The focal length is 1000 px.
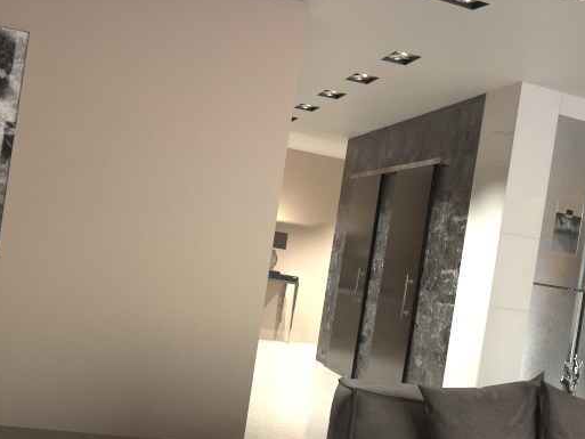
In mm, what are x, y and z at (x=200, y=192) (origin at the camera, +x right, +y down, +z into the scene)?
(-492, -145, 5598)

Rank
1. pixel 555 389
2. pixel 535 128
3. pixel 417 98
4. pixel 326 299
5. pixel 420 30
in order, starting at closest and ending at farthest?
pixel 555 389 → pixel 420 30 → pixel 535 128 → pixel 417 98 → pixel 326 299

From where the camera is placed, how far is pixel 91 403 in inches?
216

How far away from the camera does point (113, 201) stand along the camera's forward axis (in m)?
5.51

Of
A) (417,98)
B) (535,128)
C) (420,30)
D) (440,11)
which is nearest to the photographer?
(440,11)

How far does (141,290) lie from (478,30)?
2.34m

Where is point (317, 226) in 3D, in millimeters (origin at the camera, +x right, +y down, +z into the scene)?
(340, 93, 13401)

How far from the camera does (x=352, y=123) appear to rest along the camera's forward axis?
33.1ft

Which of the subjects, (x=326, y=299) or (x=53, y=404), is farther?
(x=326, y=299)

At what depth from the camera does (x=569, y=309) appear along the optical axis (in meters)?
6.89

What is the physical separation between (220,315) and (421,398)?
2.34 m

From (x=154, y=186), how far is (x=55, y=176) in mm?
499

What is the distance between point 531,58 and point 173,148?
7.26 feet

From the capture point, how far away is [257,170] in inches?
223

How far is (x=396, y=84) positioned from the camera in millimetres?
7646

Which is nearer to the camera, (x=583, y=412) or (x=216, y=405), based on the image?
(x=583, y=412)

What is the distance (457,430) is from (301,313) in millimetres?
10162

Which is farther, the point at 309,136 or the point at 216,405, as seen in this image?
the point at 309,136

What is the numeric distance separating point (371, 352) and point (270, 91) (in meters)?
3.93

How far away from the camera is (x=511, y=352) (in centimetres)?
673

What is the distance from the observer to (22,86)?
5.44 m

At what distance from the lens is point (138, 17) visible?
5.55 meters

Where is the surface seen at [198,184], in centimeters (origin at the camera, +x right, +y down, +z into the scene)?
(-50, -19, 560)
